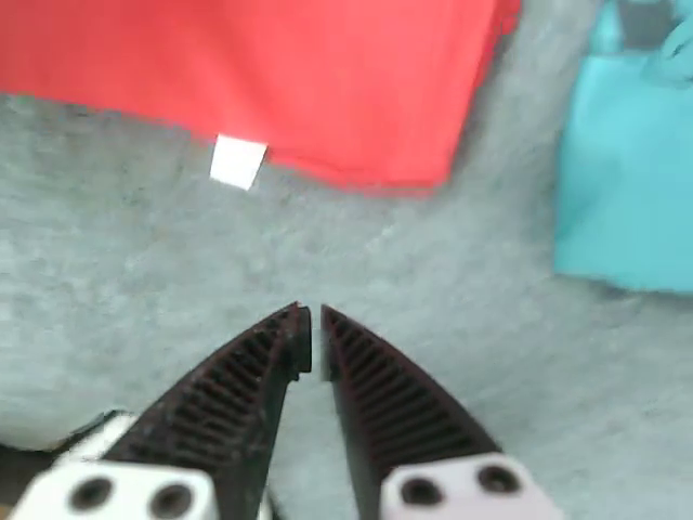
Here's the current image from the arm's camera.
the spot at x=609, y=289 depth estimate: 22.8 centimeters
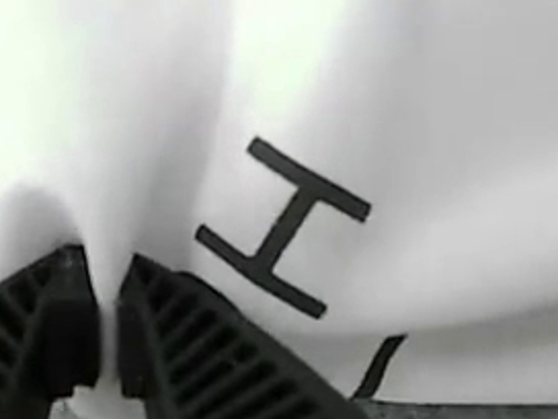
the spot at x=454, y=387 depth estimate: 14.1 centimeters
